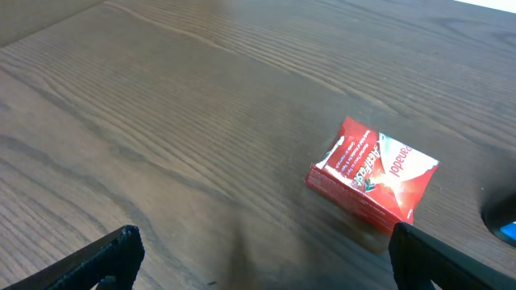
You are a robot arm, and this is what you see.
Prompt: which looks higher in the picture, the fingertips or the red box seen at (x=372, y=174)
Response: The red box seen at (x=372, y=174)

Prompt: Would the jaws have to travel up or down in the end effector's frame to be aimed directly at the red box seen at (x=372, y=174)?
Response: Down

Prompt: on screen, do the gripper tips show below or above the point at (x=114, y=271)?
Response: Above

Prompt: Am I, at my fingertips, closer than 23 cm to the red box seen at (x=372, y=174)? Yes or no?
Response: Yes

